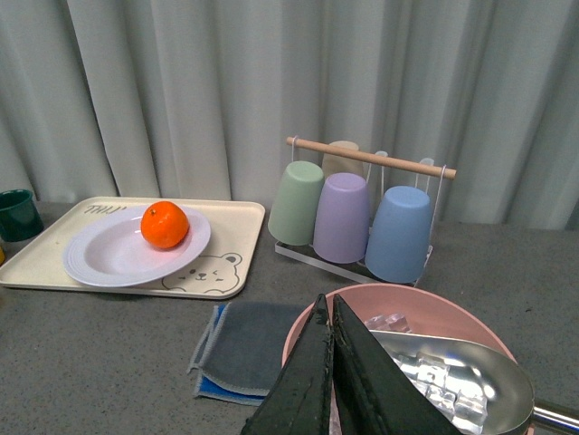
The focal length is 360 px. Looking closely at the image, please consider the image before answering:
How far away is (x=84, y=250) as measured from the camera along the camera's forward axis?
554mm

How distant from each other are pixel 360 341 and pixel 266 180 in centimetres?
62.3

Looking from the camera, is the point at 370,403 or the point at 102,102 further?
the point at 102,102

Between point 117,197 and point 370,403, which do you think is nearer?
point 370,403

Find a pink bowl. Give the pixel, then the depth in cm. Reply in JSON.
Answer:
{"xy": [425, 309], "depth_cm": 37.4}

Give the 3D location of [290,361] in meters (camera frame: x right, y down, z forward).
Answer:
(0.000, 0.028, 0.074)

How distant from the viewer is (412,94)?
2.038ft

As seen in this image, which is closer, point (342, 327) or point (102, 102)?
point (342, 327)

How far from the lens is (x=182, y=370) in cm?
41.0

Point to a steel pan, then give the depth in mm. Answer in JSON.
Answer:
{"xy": [479, 381], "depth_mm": 289}

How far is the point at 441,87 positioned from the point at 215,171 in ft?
1.377

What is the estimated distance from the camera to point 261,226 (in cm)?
67.1

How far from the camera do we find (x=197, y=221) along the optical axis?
621mm

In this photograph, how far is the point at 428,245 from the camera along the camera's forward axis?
446 mm

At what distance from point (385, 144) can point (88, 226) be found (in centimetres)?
54.3

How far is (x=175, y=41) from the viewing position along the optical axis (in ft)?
1.804

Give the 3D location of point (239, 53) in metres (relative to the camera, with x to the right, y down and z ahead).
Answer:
(-0.082, -0.270, 0.577)

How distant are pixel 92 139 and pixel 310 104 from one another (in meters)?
0.413

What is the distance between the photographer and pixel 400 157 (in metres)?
0.682
